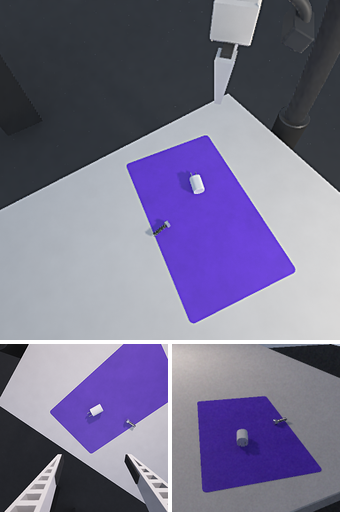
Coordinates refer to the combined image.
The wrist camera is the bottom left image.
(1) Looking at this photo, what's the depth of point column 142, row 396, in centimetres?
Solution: Roughly 38.6 centimetres from the viewpoint.
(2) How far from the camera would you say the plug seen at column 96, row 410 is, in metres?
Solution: Around 0.383 metres.
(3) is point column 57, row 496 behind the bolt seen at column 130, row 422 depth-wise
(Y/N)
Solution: Y
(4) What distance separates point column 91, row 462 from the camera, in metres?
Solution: Approximately 0.510 metres.
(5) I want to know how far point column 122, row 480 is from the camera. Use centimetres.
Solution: Its depth is about 55.4 centimetres.
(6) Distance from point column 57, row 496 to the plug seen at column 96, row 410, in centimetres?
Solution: It comes to 151.4 centimetres.
